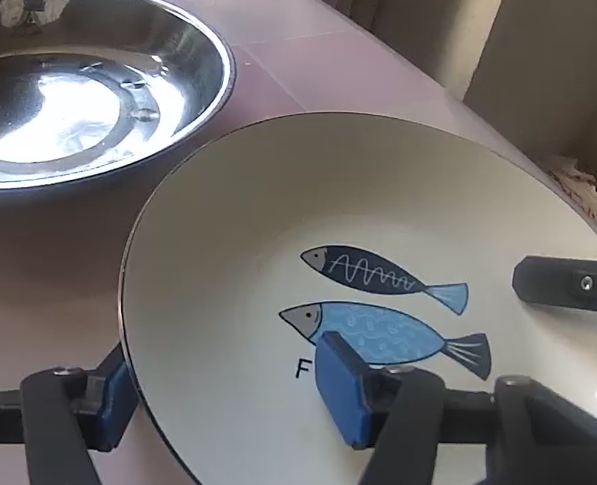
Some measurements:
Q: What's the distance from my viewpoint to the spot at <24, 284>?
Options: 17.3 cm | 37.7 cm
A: 17.3 cm
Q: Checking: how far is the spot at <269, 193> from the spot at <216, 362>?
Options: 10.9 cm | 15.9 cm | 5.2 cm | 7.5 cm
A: 7.5 cm
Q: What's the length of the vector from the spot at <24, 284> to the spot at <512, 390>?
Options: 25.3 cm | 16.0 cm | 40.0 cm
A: 16.0 cm
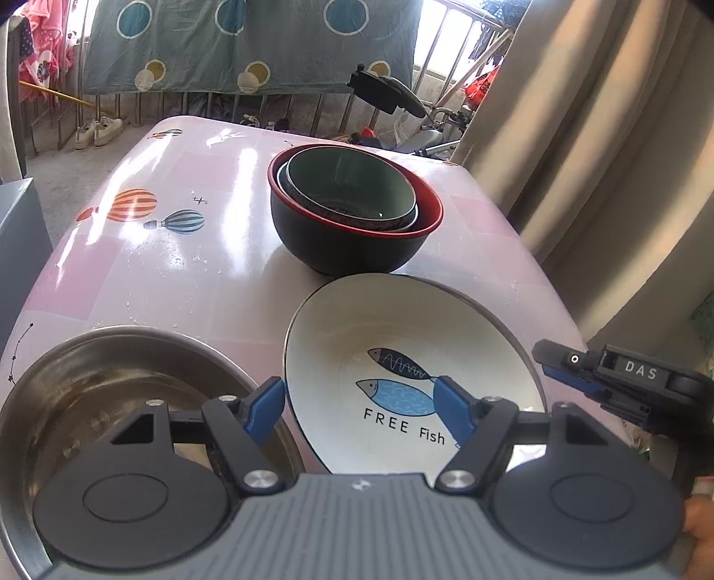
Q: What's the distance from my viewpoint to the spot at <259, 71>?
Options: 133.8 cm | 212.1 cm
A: 133.8 cm
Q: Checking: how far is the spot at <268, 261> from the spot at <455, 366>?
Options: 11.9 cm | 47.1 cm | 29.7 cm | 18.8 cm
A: 18.8 cm
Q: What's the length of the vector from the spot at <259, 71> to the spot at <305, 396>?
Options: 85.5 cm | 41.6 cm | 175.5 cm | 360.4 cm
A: 175.5 cm
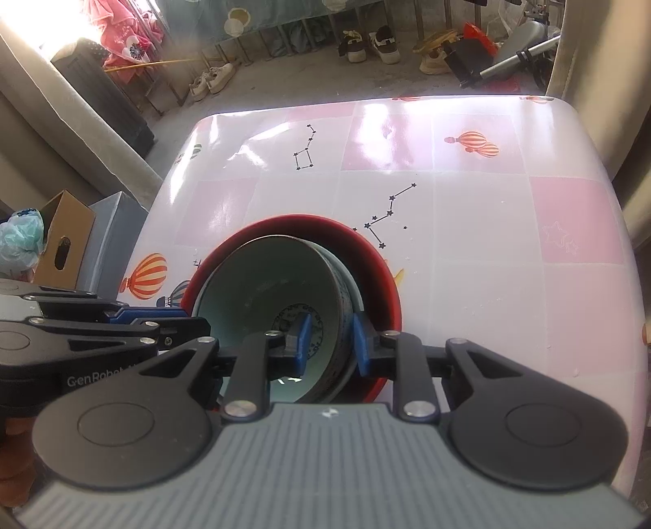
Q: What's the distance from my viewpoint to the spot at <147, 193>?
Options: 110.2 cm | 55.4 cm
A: 110.2 cm
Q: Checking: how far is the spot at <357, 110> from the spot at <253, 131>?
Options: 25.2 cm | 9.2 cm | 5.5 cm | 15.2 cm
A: 15.2 cm
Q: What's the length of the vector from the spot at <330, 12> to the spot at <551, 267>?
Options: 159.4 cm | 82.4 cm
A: 159.4 cm
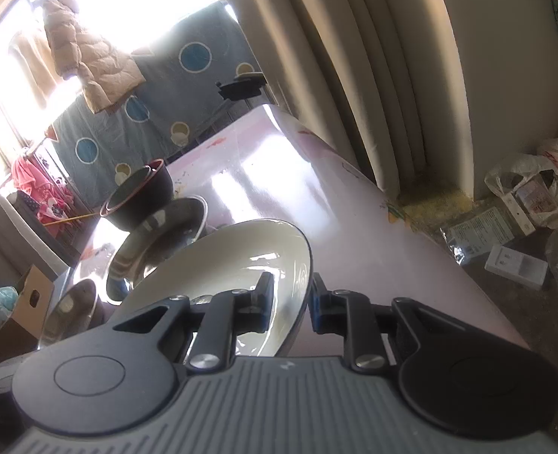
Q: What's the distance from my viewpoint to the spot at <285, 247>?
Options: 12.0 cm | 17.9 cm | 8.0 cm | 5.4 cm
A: 17.9 cm
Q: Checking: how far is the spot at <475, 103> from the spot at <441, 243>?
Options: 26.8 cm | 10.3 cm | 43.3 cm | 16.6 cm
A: 43.3 cm
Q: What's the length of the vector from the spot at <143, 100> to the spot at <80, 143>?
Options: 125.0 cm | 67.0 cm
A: 67.0 cm
